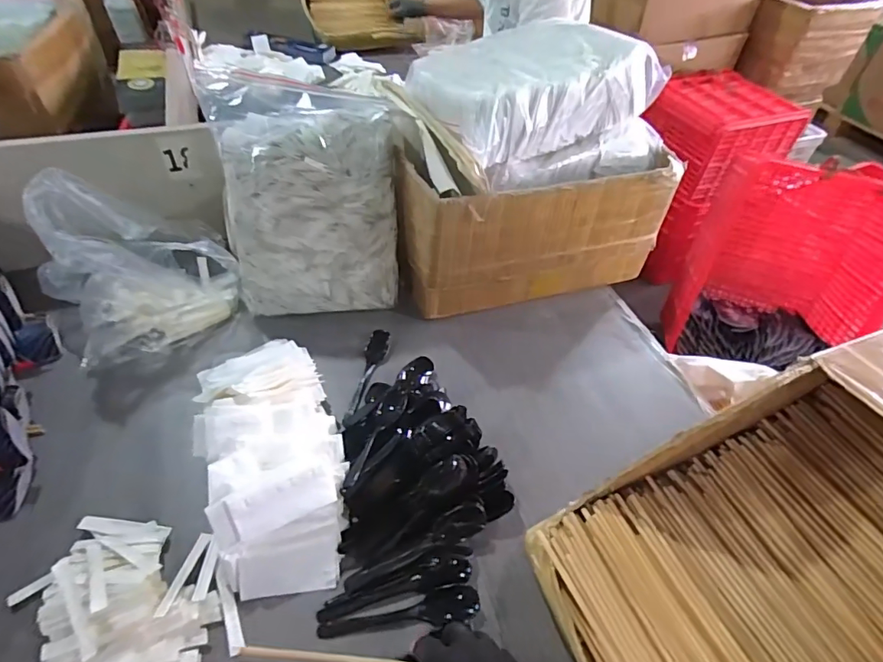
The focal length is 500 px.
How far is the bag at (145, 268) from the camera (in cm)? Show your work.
Endpoints: (37, 274), (239, 275)
Real span ≈ 27.6 cm
Span in the image = √((239 - 37)² + (275 - 274)²) = 202 px
Distance from the camera = focal length × real span / span in the image = 500 × 27.6 / 202 = 68.3 cm
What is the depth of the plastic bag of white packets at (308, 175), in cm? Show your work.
Endpoints: (275, 76), (275, 316)
Real span ≈ 33.8 cm
Span in the image = 316 - 76 = 240 px
Distance from the camera = focal length × real span / span in the image = 500 × 33.8 / 240 = 70.4 cm
